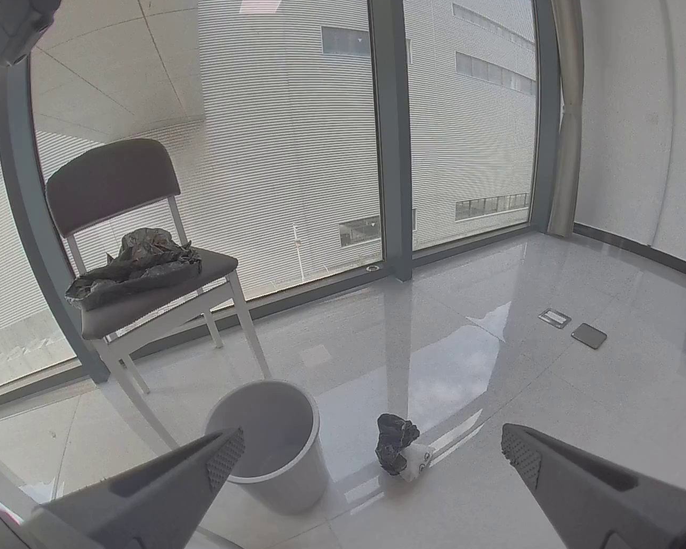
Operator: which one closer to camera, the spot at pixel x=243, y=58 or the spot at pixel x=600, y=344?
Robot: The spot at pixel x=600, y=344
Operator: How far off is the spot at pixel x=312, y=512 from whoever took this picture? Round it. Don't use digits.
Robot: Forty-eight centimetres
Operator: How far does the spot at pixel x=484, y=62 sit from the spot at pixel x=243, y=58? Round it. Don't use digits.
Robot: One hundred forty centimetres
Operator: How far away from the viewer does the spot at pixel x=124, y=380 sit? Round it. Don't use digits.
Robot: Forty-eight centimetres
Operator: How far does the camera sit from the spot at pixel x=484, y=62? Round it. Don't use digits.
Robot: One hundred thirty-three centimetres
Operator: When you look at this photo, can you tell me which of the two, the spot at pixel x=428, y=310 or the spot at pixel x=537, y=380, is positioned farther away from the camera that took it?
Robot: The spot at pixel x=428, y=310
